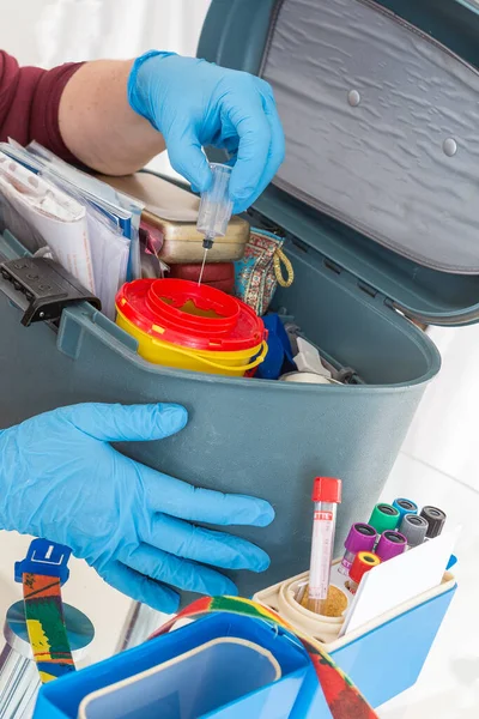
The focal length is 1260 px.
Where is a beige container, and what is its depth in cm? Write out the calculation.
Location: (180, 221)
Opposite edges: (102, 175), (240, 259)
Size in the image = sqrt((240 - 102)^2 + (259 - 175)^2) = 162 px
Physical size: about 12.5 cm
Depth = focal length * physical size / size in the image = 1260 * 12.5 / 162 = 97.2 cm
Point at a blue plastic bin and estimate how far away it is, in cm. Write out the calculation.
Location: (299, 683)
Opposite edges: (41, 690), (432, 640)
Size in the image = sqrt((432 - 41)^2 + (690 - 640)^2) = 394 px
Physical size: about 21.0 cm
Depth = focal length * physical size / size in the image = 1260 * 21.0 / 394 = 67.2 cm
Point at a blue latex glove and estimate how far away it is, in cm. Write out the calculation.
Location: (211, 120)
Opposite edges: (137, 60), (274, 173)
Size in the image = sqrt((274 - 137)^2 + (173 - 60)^2) = 178 px
Physical size: about 12.7 cm
Depth = focal length * physical size / size in the image = 1260 * 12.7 / 178 = 89.9 cm
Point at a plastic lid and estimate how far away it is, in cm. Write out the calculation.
Location: (191, 314)
Opposite edges: (116, 295), (265, 334)
Size in the image = sqrt((265 - 116)^2 + (334 - 295)^2) = 154 px
Physical size: about 10.3 cm
Depth = focal length * physical size / size in the image = 1260 * 10.3 / 154 = 84.3 cm
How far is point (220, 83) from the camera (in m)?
0.89
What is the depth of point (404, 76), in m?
0.97
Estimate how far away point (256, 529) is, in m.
0.81
